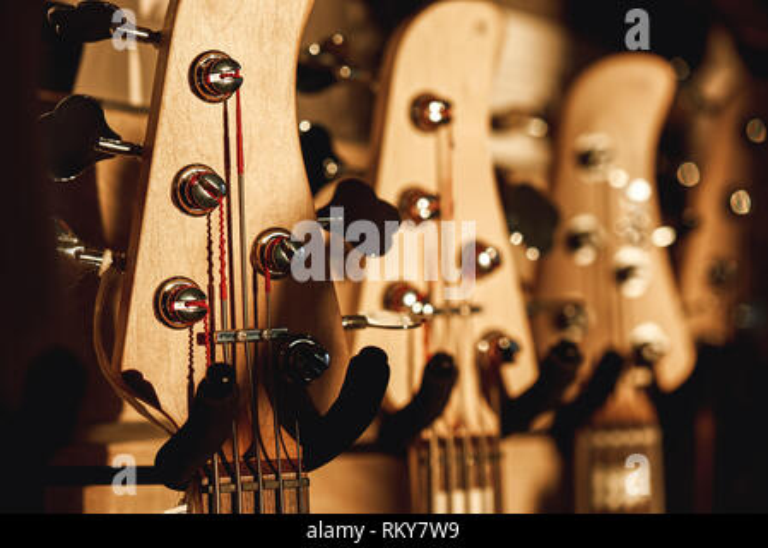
the guitar tuner post @ column 214, row 76 depth (from camera) ... 562 mm
the out-of-focus tuning peg @ column 79, row 137 depth (from camera) ... 553 mm
the guitar headstock @ column 614, row 223 depth (from camera) ... 869 mm
width across the out-of-focus tuning peg @ column 79, row 137 ... 31 mm
width of the guitar tuner post @ column 214, row 76 in scene ... 20 mm
